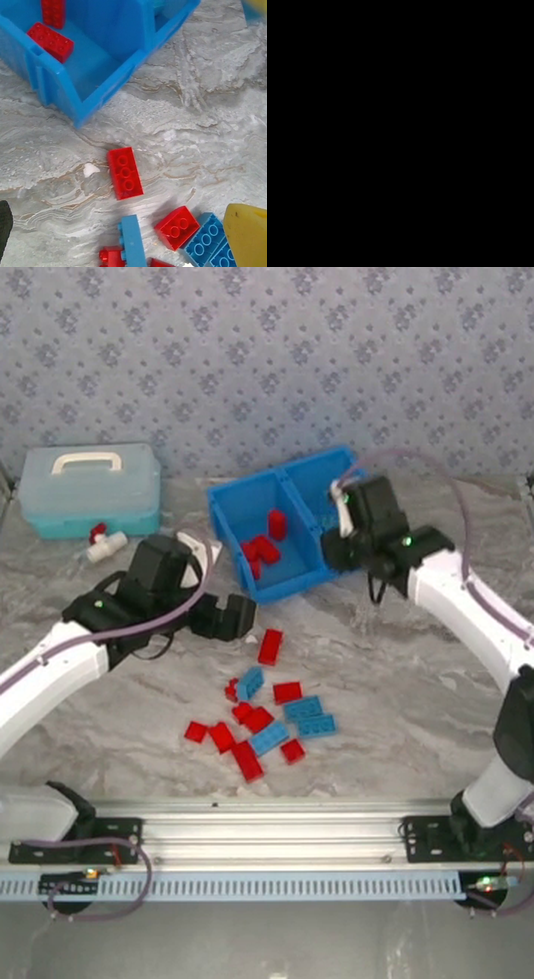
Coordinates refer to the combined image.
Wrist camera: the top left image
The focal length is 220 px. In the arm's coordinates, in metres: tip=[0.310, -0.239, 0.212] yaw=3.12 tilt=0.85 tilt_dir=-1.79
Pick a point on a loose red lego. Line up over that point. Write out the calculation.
Loose red lego: at (125, 173)
Spot straight below the gripper: (81, 219)
Offset right in the picture ≈ 0.053 m
Offset up in the picture ≈ 0.056 m
Picture right, in the arm's axes = (cos(yaw), sin(yaw)) = (cos(3.12), sin(3.12)) = (-1.000, 0.022)
Picture up, in the arm's axes = (-sin(yaw), cos(yaw)) = (-0.022, -1.000)
Move = offset right × picture right + offset up × picture up = 0.053 × (-1.000, 0.022) + 0.056 × (-0.022, -1.000) = (-0.054, -0.055) m
Goal = tip + move = (0.310, -0.239) + (-0.054, -0.055) = (0.256, -0.294) m
Length of the move = √((-0.054)² + (-0.055)²) = 0.077 m
Lined up before moving (within 0.02 m)? 0.077 ≥ 0.02, so no
